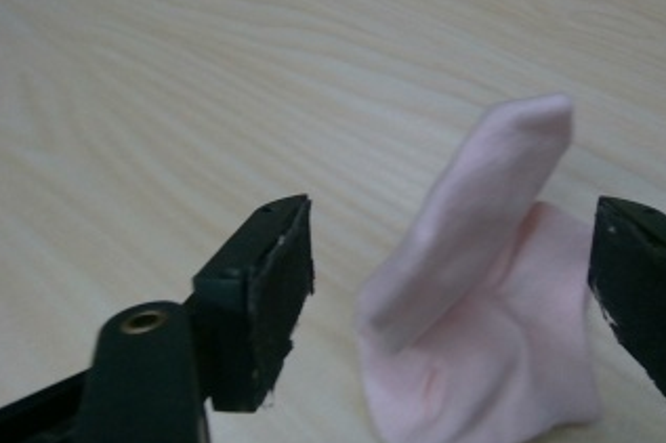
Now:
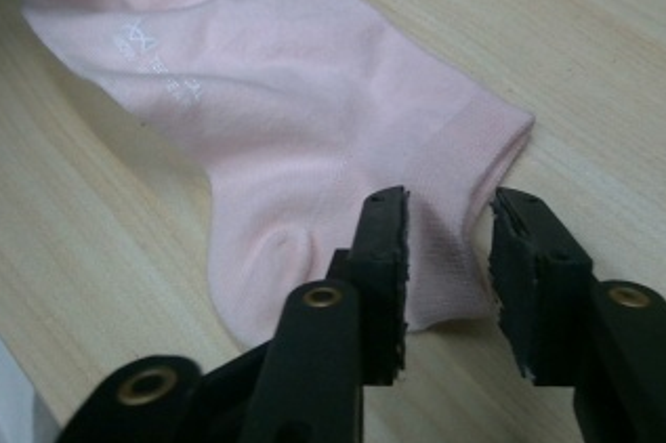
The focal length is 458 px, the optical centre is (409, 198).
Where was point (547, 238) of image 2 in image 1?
on the gripper
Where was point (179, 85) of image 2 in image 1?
out of view
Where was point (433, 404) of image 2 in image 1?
out of view
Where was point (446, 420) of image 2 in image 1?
out of view
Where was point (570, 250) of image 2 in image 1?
on the gripper
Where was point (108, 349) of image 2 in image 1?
out of view
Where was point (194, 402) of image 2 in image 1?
on the gripper
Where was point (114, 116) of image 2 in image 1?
out of view
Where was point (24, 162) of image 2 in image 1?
out of view
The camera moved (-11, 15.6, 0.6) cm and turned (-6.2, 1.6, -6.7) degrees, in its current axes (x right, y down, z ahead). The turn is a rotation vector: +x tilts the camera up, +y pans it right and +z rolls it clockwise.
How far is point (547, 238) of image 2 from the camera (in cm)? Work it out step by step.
In image 1: it moves with the camera, so can't triangulate
Depth ≈ 7.8 cm
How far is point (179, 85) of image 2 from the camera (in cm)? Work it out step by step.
In image 1: out of view, so can't triangulate
Depth ≈ 12.1 cm
